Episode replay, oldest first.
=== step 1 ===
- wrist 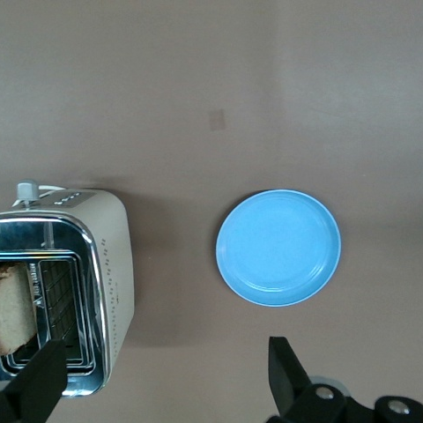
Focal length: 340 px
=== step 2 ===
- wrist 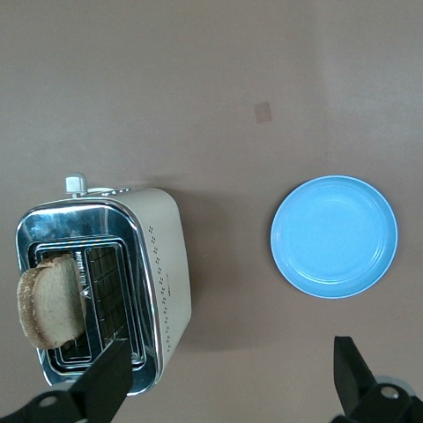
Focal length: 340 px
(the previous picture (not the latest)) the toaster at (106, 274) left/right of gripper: Left.
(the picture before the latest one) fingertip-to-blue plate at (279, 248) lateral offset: Right by 6.0 inches.
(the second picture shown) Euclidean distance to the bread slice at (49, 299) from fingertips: 11.8 inches.
